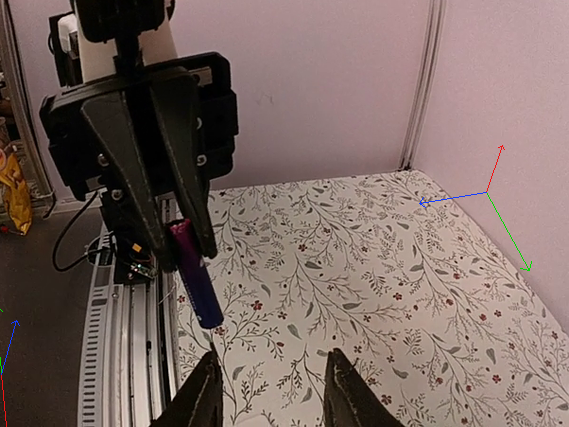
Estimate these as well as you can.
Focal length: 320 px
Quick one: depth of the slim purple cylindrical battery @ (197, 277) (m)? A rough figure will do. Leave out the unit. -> 0.11
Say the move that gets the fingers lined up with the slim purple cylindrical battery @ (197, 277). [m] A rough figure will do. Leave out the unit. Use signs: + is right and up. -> [-0.03, 0.01]
